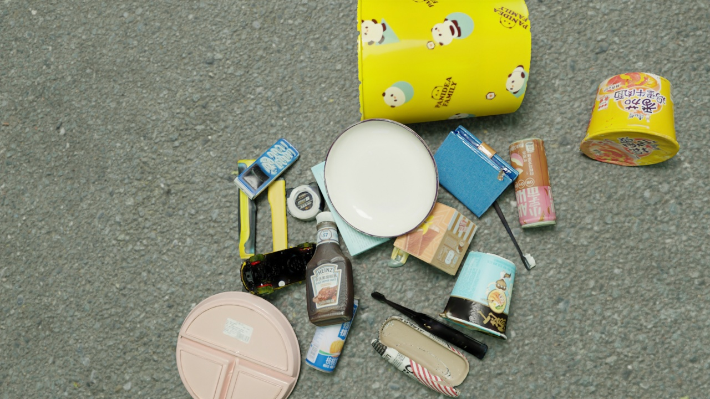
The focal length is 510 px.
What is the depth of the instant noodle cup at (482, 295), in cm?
82.7
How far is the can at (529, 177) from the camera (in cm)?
85.7
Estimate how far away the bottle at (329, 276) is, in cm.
86.4
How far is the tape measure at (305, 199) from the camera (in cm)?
92.5
